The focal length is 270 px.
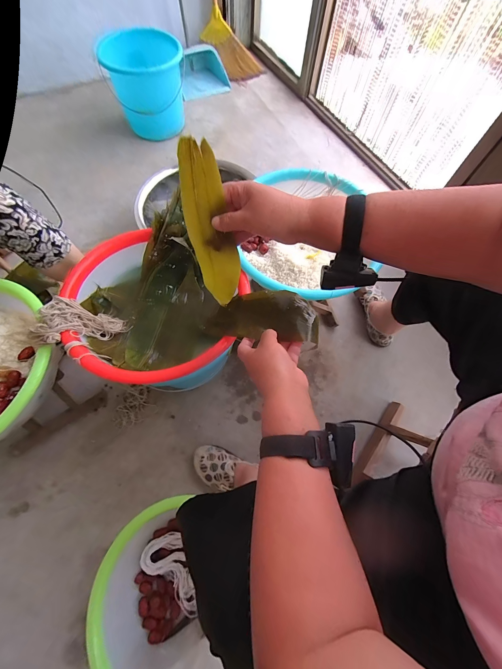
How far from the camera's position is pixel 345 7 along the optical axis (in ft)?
4.33

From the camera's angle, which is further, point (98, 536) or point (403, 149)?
point (403, 149)

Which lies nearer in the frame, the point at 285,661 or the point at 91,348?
the point at 285,661

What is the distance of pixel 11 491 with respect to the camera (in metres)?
0.73

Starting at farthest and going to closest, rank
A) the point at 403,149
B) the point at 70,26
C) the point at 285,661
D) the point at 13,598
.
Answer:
the point at 70,26
the point at 403,149
the point at 13,598
the point at 285,661

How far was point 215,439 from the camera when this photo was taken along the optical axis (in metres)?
0.77

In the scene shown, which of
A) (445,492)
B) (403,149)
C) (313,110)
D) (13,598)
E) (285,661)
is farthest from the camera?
(313,110)

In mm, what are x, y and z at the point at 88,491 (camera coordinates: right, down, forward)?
(-448, 434, 733)

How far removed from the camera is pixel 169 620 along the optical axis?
0.62 meters

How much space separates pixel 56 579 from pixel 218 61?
2.22 meters

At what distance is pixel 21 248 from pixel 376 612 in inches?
31.81

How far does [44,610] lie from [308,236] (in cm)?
103.5

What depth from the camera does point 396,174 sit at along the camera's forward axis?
3.599 feet

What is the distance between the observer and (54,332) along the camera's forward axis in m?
0.48

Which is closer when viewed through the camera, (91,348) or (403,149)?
(91,348)

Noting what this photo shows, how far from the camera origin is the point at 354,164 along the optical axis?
1.17 m

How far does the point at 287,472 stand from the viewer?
0.27m

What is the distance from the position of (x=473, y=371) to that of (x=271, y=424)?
40.4 centimetres

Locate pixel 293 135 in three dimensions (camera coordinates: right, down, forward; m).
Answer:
(0.198, -0.920, 1.230)

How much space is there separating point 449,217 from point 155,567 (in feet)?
2.90

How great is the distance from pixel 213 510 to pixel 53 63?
2.36 metres

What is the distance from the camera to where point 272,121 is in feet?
4.08

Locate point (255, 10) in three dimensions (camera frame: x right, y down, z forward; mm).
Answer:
(24, -1813, 1488)
